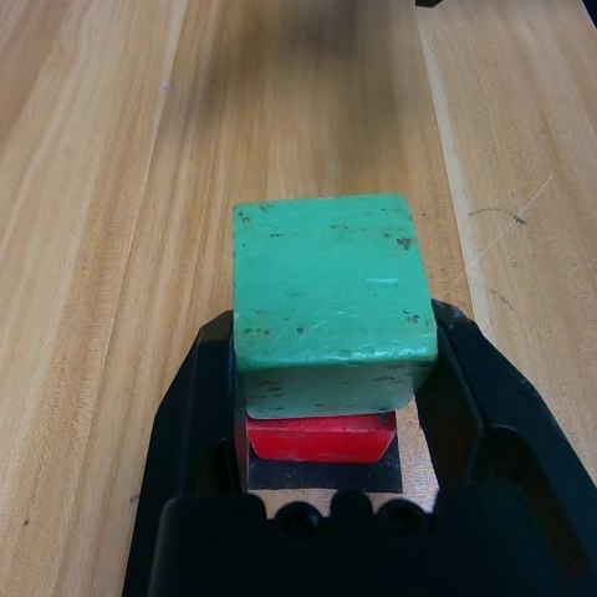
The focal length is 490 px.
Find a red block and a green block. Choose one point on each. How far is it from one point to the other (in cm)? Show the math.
Red block: at (360, 438), depth: about 13.2 cm
Green block: at (335, 323), depth: about 9.4 cm
Gap across the image: about 3.5 cm
Depth gap = 13.2 - 9.4 = 3.8 cm
Distance = sqrt(gap across the image^2 + depth gap^2) = sqrt(3.5^2 + 3.8^2) = 5.2 cm
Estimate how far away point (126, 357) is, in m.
0.186
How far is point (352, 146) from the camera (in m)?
0.231
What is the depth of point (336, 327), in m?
0.094
